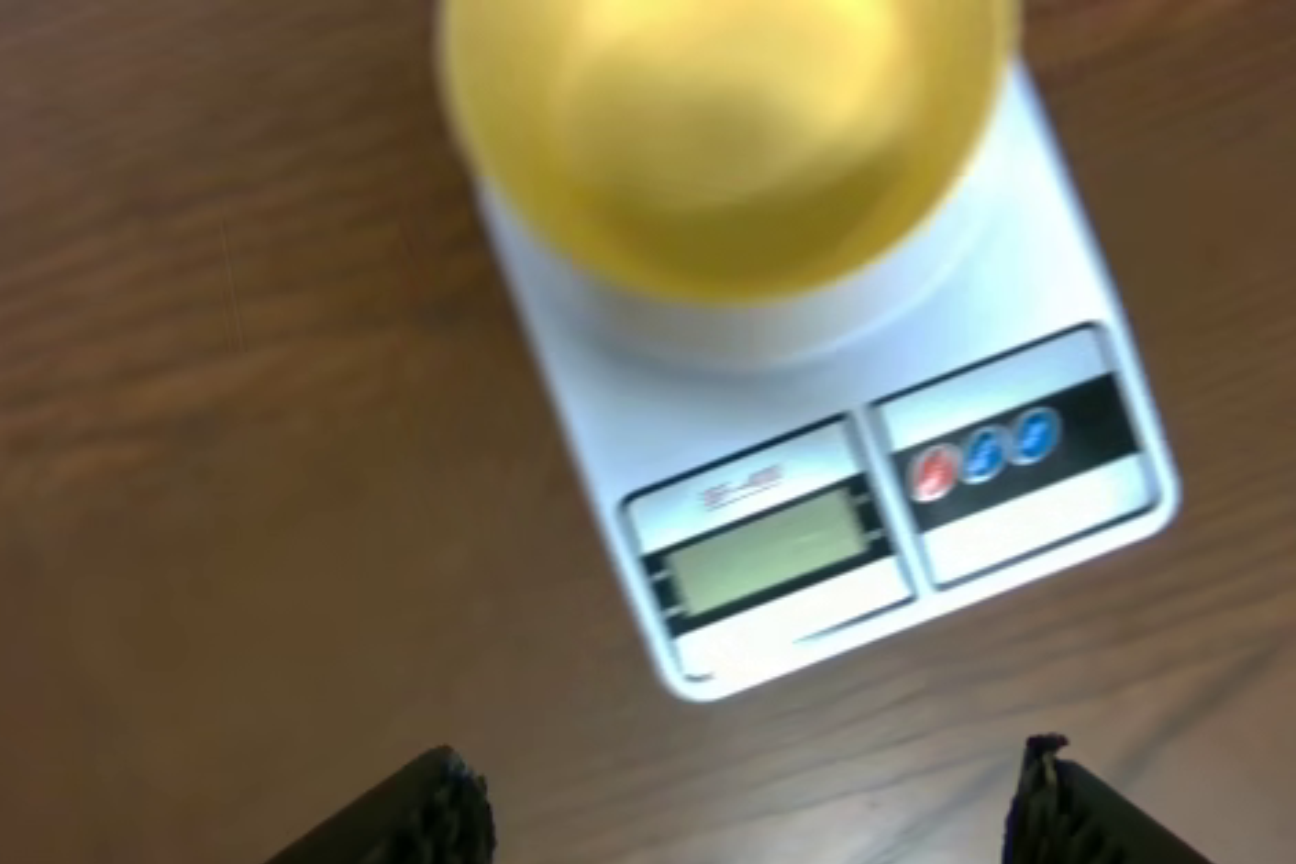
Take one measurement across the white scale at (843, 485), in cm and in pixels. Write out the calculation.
True size ≈ 15.3 cm
Opposite edges: (576, 456), (1103, 263)
Apparent size = sqrt((1103 - 576)^2 + (456 - 263)^2) = 561 px
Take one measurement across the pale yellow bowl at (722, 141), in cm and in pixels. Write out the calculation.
True size ≈ 10.5 cm
Opposite edges: (466, 151), (972, 151)
Apparent size = 972 - 466 = 506 px
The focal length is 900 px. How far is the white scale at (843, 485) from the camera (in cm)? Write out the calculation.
Depth = focal length * true size / apparent size = 900 * 15.3 / 561 = 24.5 cm
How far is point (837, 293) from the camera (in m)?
0.213
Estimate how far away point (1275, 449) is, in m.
0.261
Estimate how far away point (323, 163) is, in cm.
27.2
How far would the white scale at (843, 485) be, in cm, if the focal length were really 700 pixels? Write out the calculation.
Depth = focal length * true size / apparent size = 700 * 15.3 / 561 = 19.1 cm
